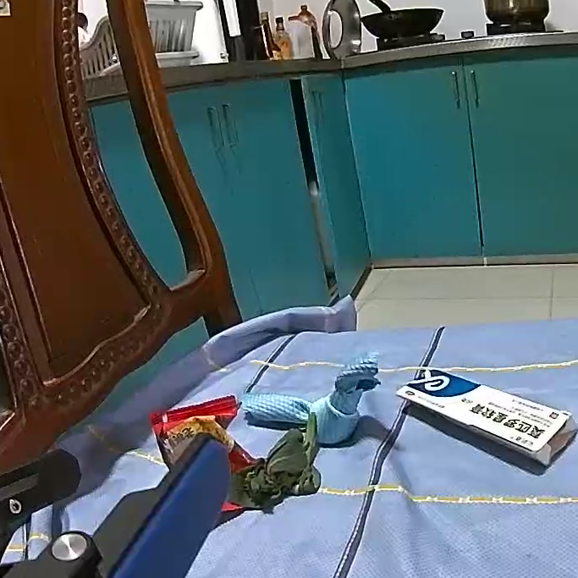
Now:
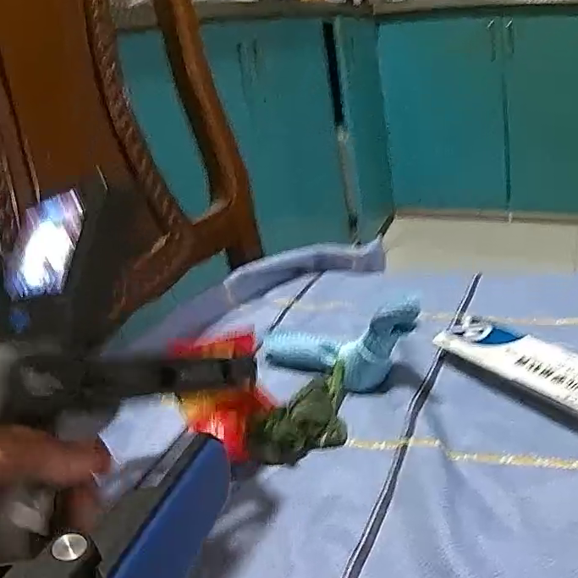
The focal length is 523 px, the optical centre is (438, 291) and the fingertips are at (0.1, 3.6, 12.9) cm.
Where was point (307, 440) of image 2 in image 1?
[283, 489]
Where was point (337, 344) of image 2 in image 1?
[309, 401]
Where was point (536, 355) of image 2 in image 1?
[490, 402]
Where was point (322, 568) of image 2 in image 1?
out of view
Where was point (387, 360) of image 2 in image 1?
[354, 413]
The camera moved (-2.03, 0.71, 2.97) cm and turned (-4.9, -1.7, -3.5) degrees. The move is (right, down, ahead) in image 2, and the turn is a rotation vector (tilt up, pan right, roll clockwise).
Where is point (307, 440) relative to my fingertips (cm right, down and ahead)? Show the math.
Match in image 1: (283, 489)
Lens distortion: too large to triangulate
Depth by eye ~ 31.3 cm
Right of the camera ~ -8.3 cm
Down from the camera ~ 9.4 cm
From the fingertips = (right, down, depth) - fingertips = (-8.3, 9.4, 31.3) - (0.1, 3.6, 12.9) = (-8.4, 5.8, 18.4) cm
Would closing now pinch that exact spot? no
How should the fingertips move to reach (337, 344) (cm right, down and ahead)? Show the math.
Match in image 1: (309, 401)
Lens distortion: too large to triangulate
Depth by eye ~ 38.1 cm
Right of the camera = (x - centre x) * depth / focal length = (337 - 438) * 38.1 / 523 = -7.4 cm
Down from the camera = (y - centre y) * depth / focal length = (344 - 291) * 38.1 / 523 = 3.9 cm
From the fingertips = (right, down, depth) - fingertips = (-7.4, 3.9, 38.1) - (0.1, 3.6, 12.9) = (-7.5, 0.3, 25.2) cm
Would closing now pinch that exact spot? no
